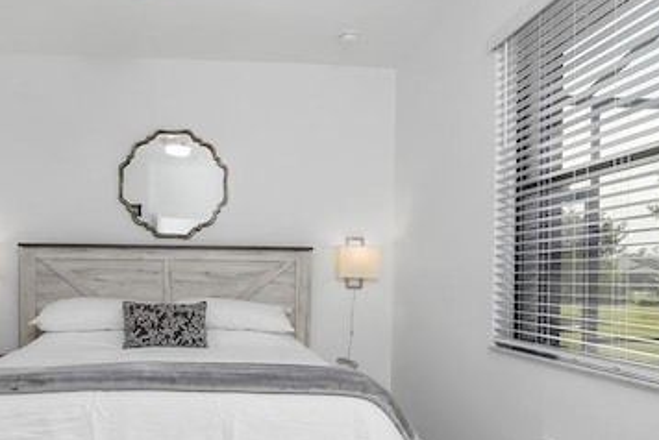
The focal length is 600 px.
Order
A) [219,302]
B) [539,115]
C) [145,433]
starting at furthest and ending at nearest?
1. [219,302]
2. [539,115]
3. [145,433]

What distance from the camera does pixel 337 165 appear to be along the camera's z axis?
450 centimetres

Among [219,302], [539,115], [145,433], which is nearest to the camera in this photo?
[145,433]

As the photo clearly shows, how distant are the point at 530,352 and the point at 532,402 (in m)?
0.21

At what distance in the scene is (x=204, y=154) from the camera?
4303mm

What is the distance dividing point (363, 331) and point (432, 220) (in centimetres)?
111

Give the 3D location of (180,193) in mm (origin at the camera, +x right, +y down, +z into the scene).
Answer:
(-1071, -187, 4236)

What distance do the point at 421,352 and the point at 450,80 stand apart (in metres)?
1.64

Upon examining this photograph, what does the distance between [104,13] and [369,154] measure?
2033 millimetres

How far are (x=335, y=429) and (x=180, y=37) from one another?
2.79 m

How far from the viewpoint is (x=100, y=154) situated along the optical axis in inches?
164

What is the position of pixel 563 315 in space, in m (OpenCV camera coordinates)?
(0.92, 0.39, 2.48)

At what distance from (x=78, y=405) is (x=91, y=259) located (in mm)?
2155

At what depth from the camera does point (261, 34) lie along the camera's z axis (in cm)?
388

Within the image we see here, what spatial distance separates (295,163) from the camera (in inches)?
175

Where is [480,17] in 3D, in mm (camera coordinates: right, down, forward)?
(740, -1003, 3241)

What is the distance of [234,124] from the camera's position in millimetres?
4377

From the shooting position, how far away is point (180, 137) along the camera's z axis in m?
4.27

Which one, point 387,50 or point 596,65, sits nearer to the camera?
point 596,65

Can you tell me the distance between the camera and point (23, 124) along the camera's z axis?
4088 mm

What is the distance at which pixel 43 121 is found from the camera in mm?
4110

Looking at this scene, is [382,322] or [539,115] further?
[382,322]

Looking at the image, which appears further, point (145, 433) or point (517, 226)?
point (517, 226)
